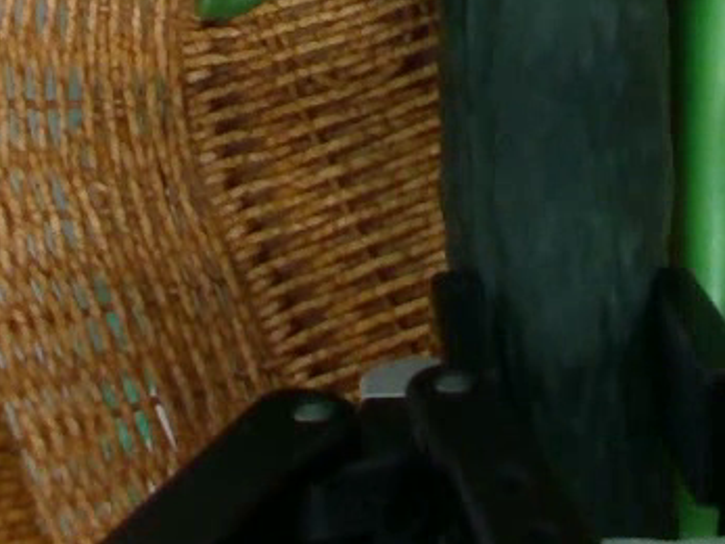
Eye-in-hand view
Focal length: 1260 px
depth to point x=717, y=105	20.7 cm
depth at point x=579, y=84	18.4 cm
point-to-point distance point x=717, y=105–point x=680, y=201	1.7 cm
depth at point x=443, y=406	14.0 cm
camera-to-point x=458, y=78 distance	19.1 cm
